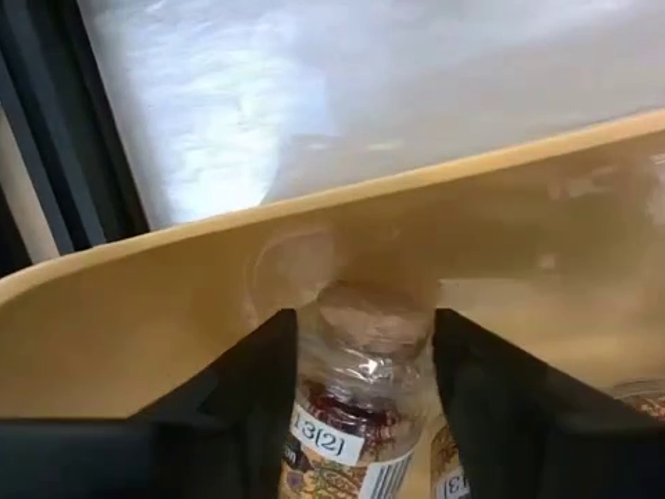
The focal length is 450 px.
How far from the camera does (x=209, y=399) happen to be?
6.1 centimetres

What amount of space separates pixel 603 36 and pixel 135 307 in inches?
4.80

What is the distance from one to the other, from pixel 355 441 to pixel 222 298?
2.24 inches

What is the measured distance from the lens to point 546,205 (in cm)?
11.3

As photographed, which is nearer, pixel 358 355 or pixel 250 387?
pixel 250 387

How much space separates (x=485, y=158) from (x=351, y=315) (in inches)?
2.02

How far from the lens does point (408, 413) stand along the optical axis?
10.3cm

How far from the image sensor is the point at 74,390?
0.086m

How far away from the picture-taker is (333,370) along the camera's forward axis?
0.103 metres

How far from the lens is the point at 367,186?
73 mm

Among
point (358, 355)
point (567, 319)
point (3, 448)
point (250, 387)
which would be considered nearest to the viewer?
point (3, 448)

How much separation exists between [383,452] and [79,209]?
0.107 meters

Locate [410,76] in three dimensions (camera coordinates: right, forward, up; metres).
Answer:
(0.020, 0.114, 0.044)

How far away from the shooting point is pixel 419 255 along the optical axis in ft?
0.413

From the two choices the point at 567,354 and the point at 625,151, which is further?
the point at 567,354

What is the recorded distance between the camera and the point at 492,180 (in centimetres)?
11.4

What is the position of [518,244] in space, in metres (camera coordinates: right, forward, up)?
(0.049, 0.119, 0.001)
